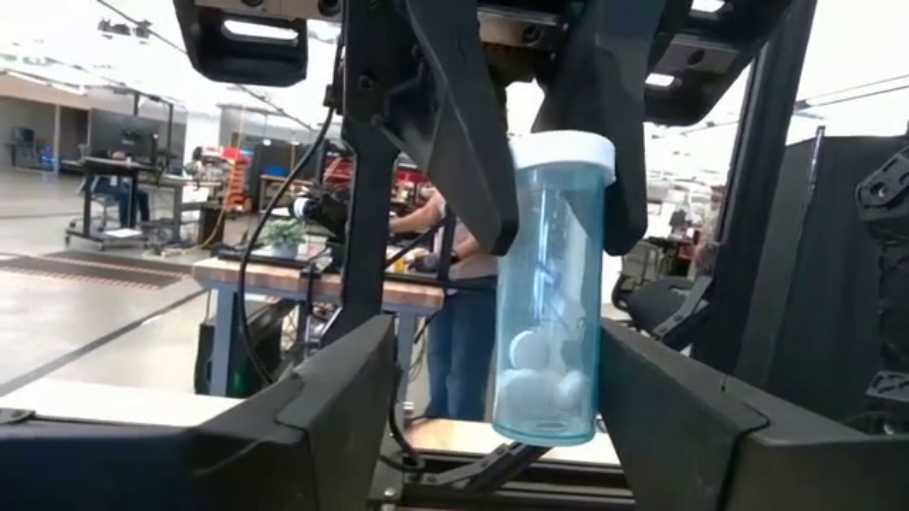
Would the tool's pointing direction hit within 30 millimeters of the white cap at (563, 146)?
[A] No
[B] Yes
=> [A]
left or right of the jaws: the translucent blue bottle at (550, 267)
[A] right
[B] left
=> [A]
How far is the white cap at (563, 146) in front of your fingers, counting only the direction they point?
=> 0.7 centimeters.
